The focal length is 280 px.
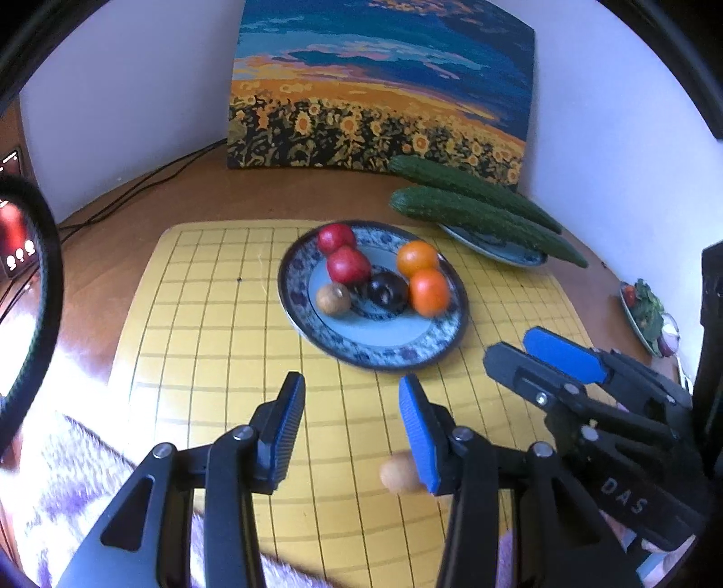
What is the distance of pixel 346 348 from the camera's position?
174 millimetres

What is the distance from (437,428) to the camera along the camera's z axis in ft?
0.261

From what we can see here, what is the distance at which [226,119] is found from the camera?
12.79 inches

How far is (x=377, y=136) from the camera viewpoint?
334 mm

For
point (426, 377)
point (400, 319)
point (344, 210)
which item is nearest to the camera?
point (426, 377)

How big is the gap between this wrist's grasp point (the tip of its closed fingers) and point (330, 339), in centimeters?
5.0

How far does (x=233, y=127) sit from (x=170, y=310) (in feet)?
0.876

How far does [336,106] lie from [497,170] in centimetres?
29.0

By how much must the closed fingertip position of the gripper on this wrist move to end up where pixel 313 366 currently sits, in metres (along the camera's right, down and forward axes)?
(-0.023, 0.001, 0.041)

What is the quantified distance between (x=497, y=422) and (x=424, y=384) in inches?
2.49

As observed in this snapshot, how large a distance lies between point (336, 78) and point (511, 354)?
37.8cm

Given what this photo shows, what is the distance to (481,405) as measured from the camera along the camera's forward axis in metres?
0.172

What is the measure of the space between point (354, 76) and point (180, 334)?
37.0 cm

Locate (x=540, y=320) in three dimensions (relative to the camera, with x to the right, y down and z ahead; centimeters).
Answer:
(19.7, 1.2, 23.7)

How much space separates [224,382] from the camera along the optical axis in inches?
6.04

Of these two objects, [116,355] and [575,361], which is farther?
[116,355]

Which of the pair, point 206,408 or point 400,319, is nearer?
point 206,408

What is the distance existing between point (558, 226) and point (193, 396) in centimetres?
47.8

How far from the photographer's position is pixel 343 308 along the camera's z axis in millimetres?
181

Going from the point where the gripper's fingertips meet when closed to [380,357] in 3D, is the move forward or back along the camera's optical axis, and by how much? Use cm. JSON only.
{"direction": "forward", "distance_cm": 4.4}

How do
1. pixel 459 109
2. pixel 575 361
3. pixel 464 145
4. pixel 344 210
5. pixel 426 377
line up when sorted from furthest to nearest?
pixel 464 145 > pixel 459 109 > pixel 344 210 > pixel 426 377 > pixel 575 361

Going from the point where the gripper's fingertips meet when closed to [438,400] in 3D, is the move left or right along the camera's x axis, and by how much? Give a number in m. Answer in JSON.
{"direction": "right", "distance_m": 0.059}

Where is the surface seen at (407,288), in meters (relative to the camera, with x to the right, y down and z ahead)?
(0.041, -0.014, 0.194)

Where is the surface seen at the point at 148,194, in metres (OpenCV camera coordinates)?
(-0.266, -0.150, 0.270)

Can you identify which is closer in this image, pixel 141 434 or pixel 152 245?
pixel 141 434

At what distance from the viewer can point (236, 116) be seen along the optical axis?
27.8cm

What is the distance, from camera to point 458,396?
0.174m
